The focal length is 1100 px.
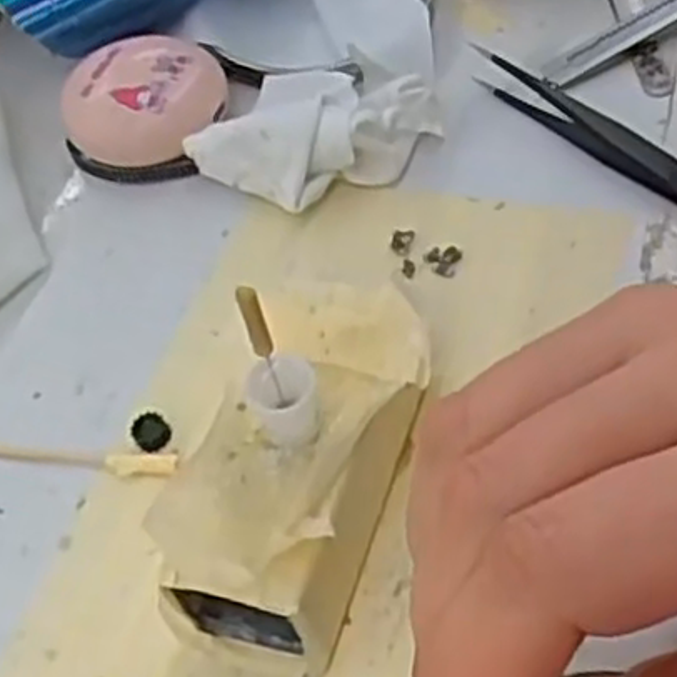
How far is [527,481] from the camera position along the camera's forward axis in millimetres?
160

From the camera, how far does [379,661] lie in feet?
0.795

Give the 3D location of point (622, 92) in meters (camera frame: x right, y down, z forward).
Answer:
(0.088, -0.076, 0.329)

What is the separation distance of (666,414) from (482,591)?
3.7cm

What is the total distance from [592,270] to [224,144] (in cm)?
11.2

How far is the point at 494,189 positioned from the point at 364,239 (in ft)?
0.135

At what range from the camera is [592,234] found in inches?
11.78

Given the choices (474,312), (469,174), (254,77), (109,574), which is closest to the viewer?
(109,574)

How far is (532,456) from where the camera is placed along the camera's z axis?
0.535ft

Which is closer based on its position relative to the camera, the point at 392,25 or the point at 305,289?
the point at 305,289

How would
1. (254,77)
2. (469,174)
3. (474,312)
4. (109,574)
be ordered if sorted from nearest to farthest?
(109,574) → (474,312) → (469,174) → (254,77)

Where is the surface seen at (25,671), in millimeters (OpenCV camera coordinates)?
(-66, 71, 256)

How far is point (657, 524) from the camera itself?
0.145m

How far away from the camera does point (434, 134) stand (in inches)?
12.98

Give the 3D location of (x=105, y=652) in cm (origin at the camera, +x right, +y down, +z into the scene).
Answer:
(-4.9, 6.8, 25.4)

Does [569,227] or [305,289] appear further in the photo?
[569,227]

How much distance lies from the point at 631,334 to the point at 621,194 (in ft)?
0.465

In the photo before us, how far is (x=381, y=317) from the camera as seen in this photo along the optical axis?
25.3cm

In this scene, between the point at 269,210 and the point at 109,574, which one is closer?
the point at 109,574

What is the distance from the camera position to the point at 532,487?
6.27 inches

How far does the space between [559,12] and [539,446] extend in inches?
9.26

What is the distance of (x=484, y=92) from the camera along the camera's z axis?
13.43 inches

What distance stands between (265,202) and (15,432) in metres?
0.091
